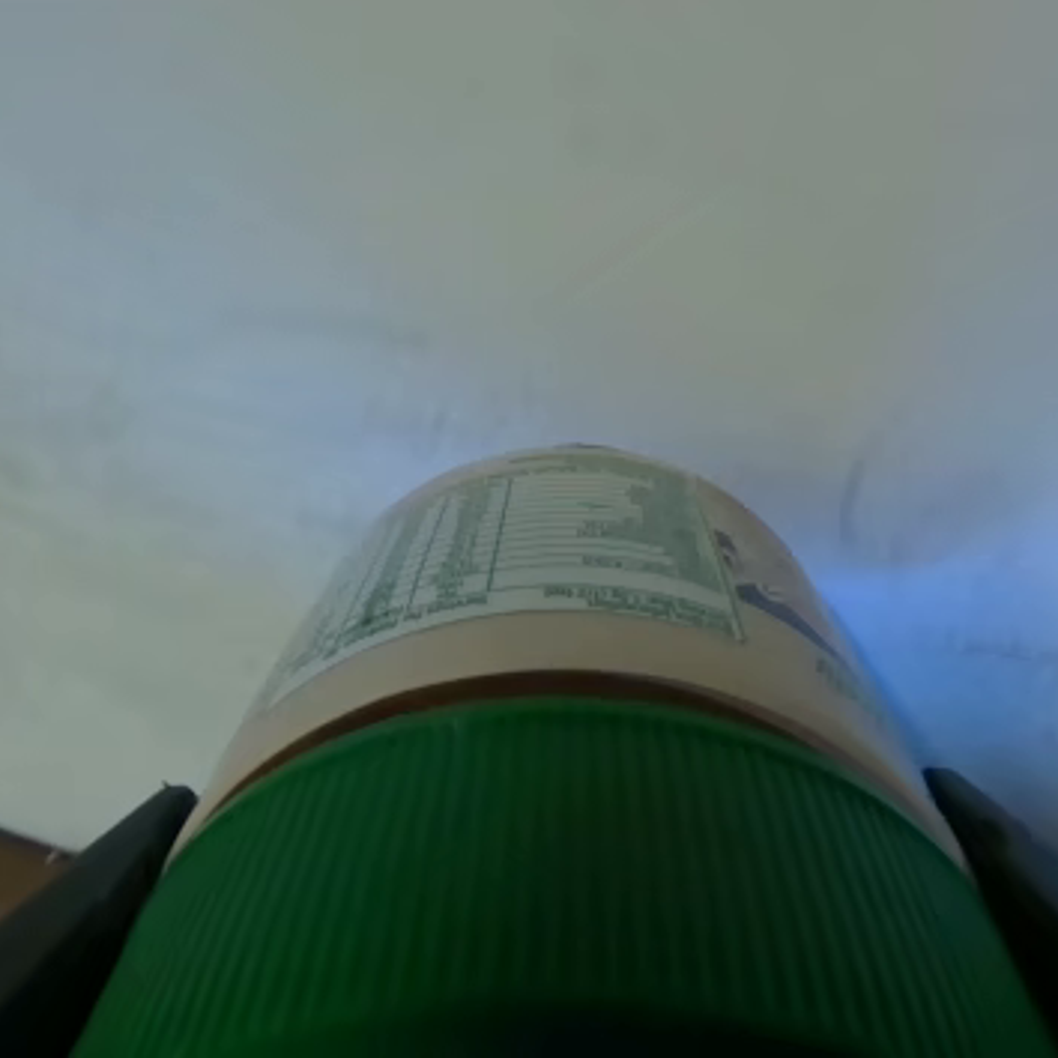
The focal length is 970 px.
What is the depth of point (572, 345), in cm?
13.1
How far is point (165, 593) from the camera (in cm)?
19.5
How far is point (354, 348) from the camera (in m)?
0.143
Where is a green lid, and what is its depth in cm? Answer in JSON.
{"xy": [515, 862], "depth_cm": 5.7}
